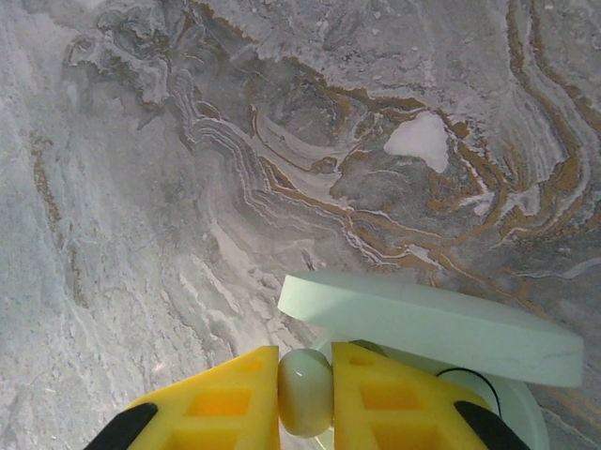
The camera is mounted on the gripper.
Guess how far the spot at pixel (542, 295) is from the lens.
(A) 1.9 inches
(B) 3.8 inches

(B) 3.8 inches

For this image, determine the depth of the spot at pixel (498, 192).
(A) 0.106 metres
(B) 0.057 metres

(A) 0.106 metres

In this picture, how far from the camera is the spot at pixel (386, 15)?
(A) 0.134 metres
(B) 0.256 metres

(A) 0.134 metres

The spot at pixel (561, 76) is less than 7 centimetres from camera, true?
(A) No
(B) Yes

(A) No

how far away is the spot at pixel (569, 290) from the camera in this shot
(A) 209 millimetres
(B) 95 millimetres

(B) 95 millimetres

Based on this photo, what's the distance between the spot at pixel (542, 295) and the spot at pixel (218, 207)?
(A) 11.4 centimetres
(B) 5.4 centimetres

(A) 11.4 centimetres

